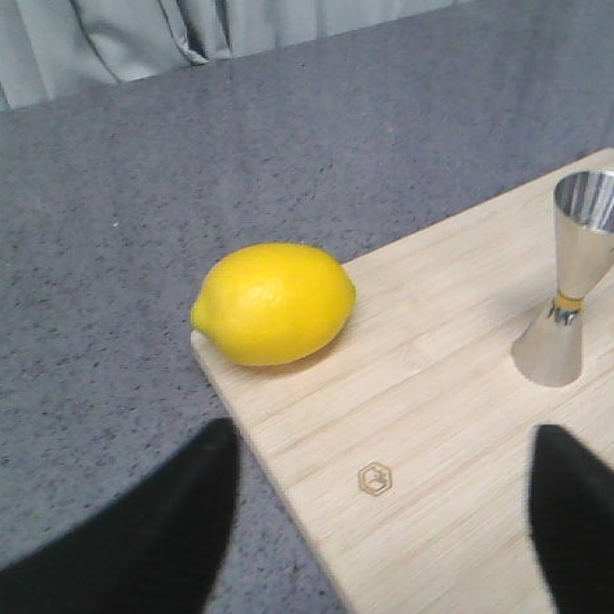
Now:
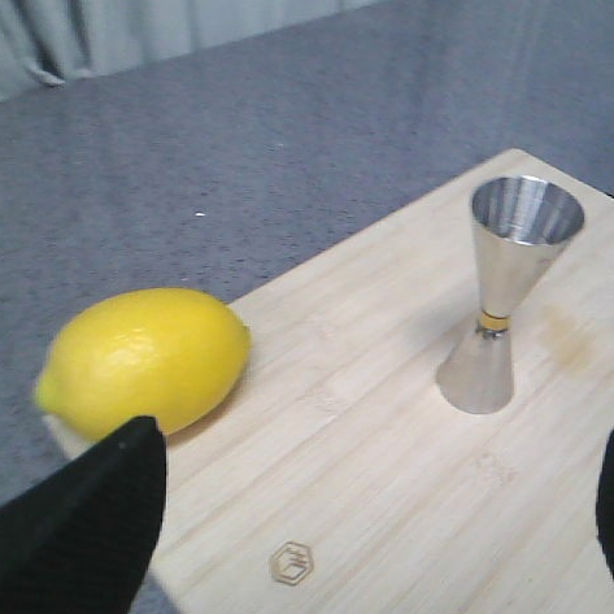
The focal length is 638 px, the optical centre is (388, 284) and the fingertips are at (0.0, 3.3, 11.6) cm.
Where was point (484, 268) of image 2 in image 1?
[562, 253]
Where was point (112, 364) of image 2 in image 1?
[251, 297]
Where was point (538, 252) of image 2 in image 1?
[611, 240]
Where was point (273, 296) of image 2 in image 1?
[375, 264]
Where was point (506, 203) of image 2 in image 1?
[587, 195]
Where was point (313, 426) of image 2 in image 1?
[401, 375]
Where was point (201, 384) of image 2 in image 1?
[316, 325]
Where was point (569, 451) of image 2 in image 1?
out of view
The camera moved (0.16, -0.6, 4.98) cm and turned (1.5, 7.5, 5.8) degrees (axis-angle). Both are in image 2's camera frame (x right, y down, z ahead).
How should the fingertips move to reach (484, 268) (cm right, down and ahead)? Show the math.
In image 1: (562, 253)
Lens distortion: small, but the point shifts too little to triangulate reliably
Depth by eye ≈ 26.2 cm
Right of the camera = (x - centre x) * depth / focal length = (484 - 388) * 26.2 / 638 = 3.9 cm
Down from the camera = (y - centre y) * depth / focal length = (268 - 284) * 26.2 / 638 = -0.7 cm
Offset = (right, down, depth) - fingertips = (3.9, -0.7, 26.2) - (0.0, 3.3, 11.6) = (3.9, -4.0, 14.6) cm
Between the fingers? no
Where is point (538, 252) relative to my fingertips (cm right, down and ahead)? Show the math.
In image 1: (611, 240)
Lens distortion: small, but the point shifts too little to triangulate reliably
Depth by eye ≈ 24.2 cm
Right of the camera = (x - centre x) * depth / focal length = (538 - 388) * 24.2 / 638 = 5.7 cm
Down from the camera = (y - centre y) * depth / focal length = (252 - 284) * 24.2 / 638 = -1.2 cm
Offset = (right, down, depth) - fingertips = (5.7, -1.2, 24.2) - (0.0, 3.3, 11.6) = (5.7, -4.5, 12.6) cm
Between the fingers? no
